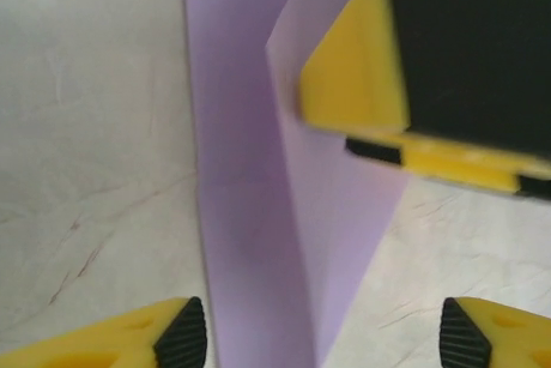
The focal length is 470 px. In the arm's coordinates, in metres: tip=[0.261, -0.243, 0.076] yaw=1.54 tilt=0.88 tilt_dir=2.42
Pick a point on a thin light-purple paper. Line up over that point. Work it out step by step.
Thin light-purple paper: pixel (247, 215)
Spot straight below the gripper: (200, 292)
Gap right in the picture ~ 0.014 m
Gap up in the picture ~ 0.022 m
Picture right, in the arm's axes = (cos(yaw), sin(yaw)) = (cos(1.54), sin(1.54)) = (0.031, 1.000)
Picture up, in the arm's axes = (-sin(yaw), cos(yaw)) = (-1.000, 0.031)
Move = gap right * picture right + gap up * picture up = 0.014 * (0.031, 1.000) + 0.022 * (-1.000, 0.031) = (-0.022, 0.015) m
Goal = tip + move = (0.261, -0.243) + (-0.022, 0.015) = (0.239, -0.228) m
Length of the move = sqrt((-0.022)**2 + 0.015**2) = 0.027 m
Lined up to begin with (within 0.02 m)? 0.027 >= 0.02, so no
